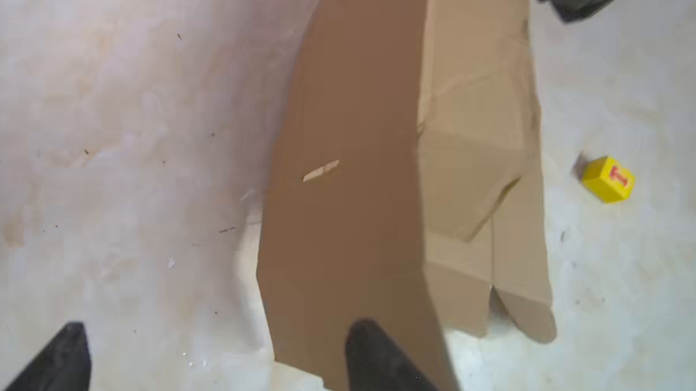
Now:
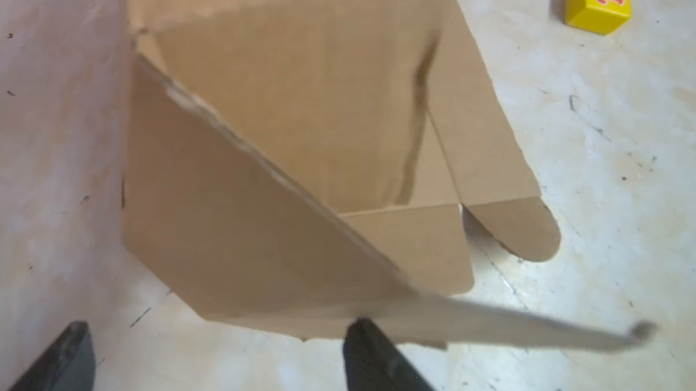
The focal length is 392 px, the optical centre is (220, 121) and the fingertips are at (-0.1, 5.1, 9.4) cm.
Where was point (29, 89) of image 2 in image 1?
[193, 40]
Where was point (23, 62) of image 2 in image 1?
[194, 19]
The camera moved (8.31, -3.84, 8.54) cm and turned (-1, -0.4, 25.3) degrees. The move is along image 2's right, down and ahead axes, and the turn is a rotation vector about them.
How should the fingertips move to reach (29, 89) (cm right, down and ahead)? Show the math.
In image 1: (193, 40)
Lens distortion: small
Corrected for the turn = (193, 40) rotated by (1, 0.4, -25.3) degrees = (162, 52)
Disparity in x = 162 - 29 = 133 px
Pixels from centre = 162 - 220 = -58 px
Depth = (focal length * move right - pixels from centre * move ahead) / disparity = (392 * 8.31 - (-58) * 8.54) / 133 = (3257.52 - (-495.32)) / 133 = 3752.84 / 133 = 28.2 cm
Right of the camera = (x - centre x) * depth / focal length = (29 - 220) * 28.2 / 392 = -13.7 cm
Down from the camera = (y - centre y) * depth / focal length = (89 - 121) * 28.2 / 392 = -2.3 cm
Offset = (right, down, depth) - fingertips = (-13.7, -2.3, 28.2) - (-0.1, 5.1, 9.4) = (-13.6, -7.4, 18.8) cm
Between the fingers? no
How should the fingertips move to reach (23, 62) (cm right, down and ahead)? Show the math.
In image 1: (194, 19)
Lens distortion: small
Corrected for the turn = (194, 19) rotated by (1, 0.4, -25.3) degrees = (154, 32)
Disparity in x = 154 - 23 = 131 px
Pixels from centre = 154 - 220 = -66 px
Depth = (focal length * move right - pixels from centre * move ahead) / disparity = (392 * 8.31 - (-66) * 8.54) / 131 = (3257.52 - (-563.64)) / 131 = 3821.16 / 131 = 29.2 cm
Right of the camera: about -14.7 cm
Down from the camera: about -4.1 cm
Offset = (right, down, depth) - fingertips = (-14.7, -4.1, 29.2) - (-0.1, 5.1, 9.4) = (-14.6, -9.2, 19.8) cm
Between the fingers? no
